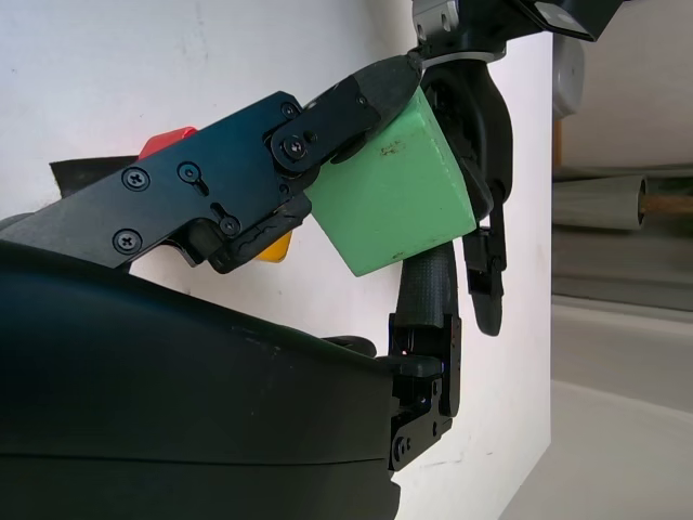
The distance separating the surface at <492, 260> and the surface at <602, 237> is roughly 226 cm.
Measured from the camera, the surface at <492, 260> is 33 cm away.
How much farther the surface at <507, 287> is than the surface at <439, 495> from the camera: 9 cm.
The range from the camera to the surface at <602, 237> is 223 cm.
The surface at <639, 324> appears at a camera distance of 149 cm.
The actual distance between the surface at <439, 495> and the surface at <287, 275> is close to 39 cm.
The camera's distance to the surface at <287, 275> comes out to 34 cm.
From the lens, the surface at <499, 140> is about 29 cm away.
